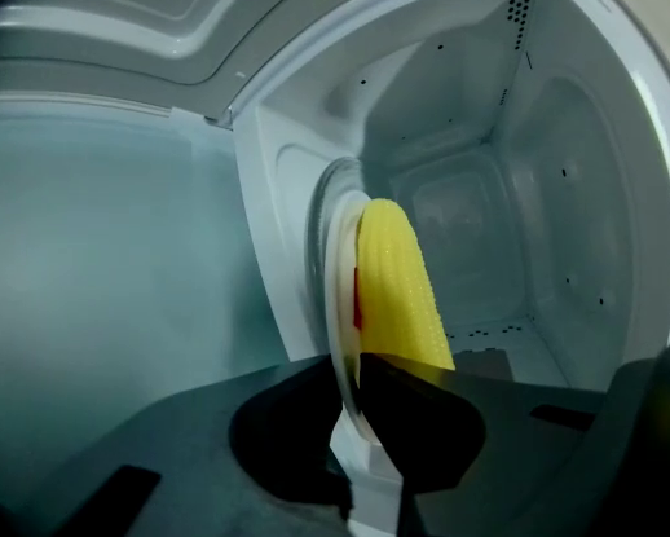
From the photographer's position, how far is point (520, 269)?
8.62 inches

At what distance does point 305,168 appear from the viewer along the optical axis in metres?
0.13

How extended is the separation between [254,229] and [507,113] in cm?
28.3

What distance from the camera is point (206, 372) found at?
0.09 m

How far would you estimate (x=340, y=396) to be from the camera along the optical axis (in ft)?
0.32

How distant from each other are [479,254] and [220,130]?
0.34 m

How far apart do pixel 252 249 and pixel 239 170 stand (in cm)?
5.3

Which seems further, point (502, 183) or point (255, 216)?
point (502, 183)

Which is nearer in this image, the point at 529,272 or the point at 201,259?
the point at 201,259

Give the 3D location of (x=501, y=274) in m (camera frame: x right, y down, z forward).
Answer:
(0.248, 0.012, 0.234)

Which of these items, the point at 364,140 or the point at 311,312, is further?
the point at 364,140

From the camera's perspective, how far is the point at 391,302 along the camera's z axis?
11.0 centimetres

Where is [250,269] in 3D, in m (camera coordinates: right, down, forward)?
(-0.057, 0.001, 0.128)

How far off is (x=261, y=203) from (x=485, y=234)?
29.5 cm

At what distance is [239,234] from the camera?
12.6 centimetres

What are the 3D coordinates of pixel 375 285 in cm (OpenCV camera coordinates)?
(2.4, 1.0, 11.3)

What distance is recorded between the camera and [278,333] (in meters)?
0.14

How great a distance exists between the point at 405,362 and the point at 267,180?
4.71 inches

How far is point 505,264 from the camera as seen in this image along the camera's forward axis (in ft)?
0.75

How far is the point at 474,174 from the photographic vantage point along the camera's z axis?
0.23 m
